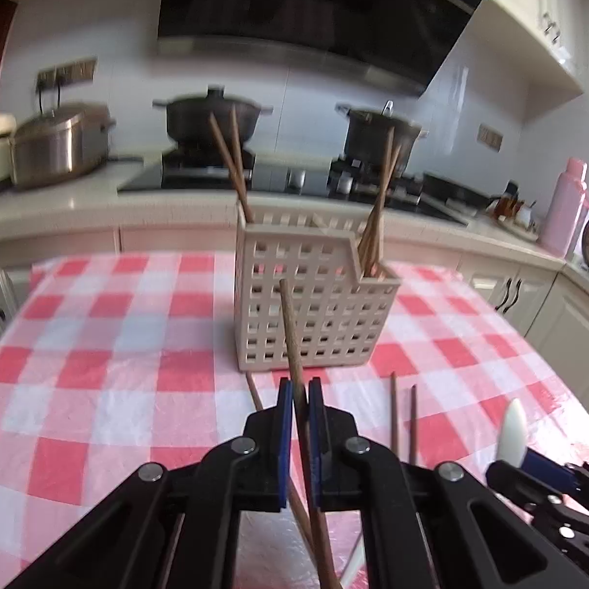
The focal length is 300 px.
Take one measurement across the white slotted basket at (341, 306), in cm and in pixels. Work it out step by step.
Actual size ~ 16.2 cm
Edges: (315, 203), (319, 366)
Size in pixels = sqrt((319 - 315)**2 + (366 - 203)**2) = 163 px
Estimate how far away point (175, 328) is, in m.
0.319
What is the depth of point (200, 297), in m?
0.379
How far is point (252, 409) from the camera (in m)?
0.250
